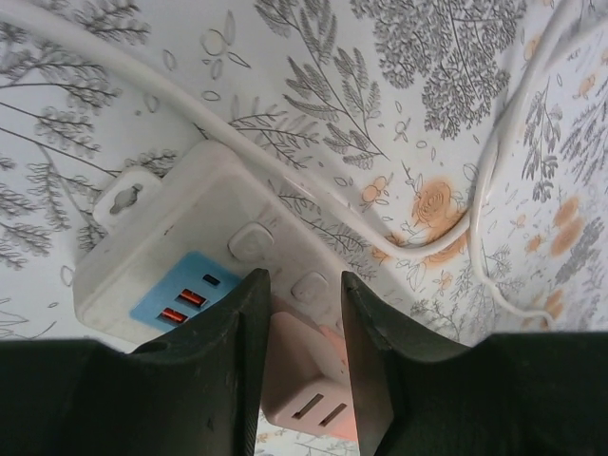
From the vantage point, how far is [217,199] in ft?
0.416

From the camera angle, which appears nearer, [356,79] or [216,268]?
[216,268]

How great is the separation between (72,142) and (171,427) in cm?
10.1

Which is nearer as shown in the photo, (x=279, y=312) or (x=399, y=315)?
(x=399, y=315)

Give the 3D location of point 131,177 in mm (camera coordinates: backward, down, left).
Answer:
(-134, -19, 61)

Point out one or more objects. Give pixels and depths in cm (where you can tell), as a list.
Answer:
- strip [171,248]: 12.7 cm
- blue USB panel [181,300]: 13.9 cm
- white cord [480,181]

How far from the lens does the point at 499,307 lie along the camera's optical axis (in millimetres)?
356

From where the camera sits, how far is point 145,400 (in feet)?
0.174

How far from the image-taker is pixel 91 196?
134 millimetres

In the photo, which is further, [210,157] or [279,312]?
[279,312]

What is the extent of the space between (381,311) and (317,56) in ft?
0.334

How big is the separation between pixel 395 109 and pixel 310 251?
81mm

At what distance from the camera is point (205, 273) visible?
137mm

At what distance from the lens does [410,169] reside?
20.2 centimetres

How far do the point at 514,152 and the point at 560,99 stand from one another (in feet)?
0.138

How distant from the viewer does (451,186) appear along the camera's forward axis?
0.741 feet

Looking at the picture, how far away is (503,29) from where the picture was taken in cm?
18.1

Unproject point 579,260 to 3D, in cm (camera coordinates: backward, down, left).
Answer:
(-39.2, 3.4, -29.8)
